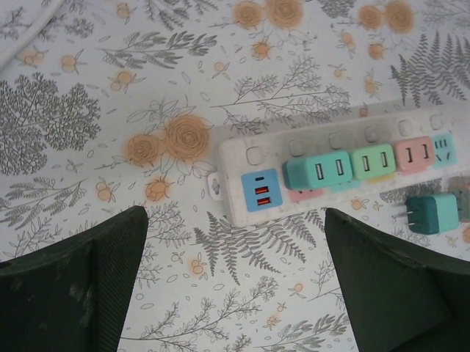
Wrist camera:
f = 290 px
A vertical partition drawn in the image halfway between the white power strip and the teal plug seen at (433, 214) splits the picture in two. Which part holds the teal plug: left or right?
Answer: right
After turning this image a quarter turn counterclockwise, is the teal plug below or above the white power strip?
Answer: above
